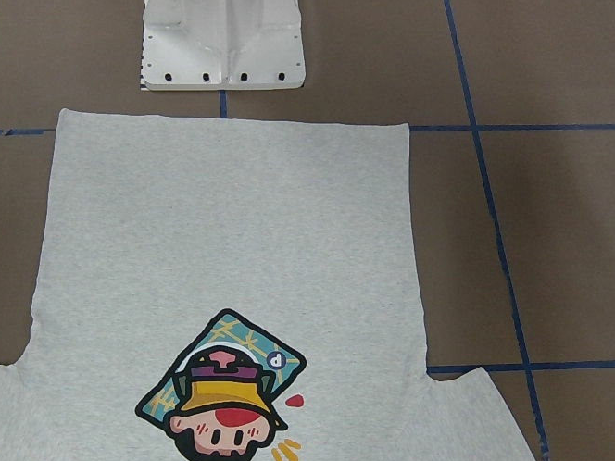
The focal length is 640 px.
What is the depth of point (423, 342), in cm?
85.8
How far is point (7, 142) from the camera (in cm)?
97.1
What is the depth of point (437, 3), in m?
1.134
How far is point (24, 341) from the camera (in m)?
0.842
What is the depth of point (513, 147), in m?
1.016
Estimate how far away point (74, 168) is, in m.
0.956
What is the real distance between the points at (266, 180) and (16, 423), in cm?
48.4
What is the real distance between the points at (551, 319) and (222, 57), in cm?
63.5
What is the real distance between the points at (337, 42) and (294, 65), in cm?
9.8
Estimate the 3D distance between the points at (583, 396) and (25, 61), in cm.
97.7
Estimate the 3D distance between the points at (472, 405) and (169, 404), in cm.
39.0
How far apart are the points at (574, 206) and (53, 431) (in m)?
0.812
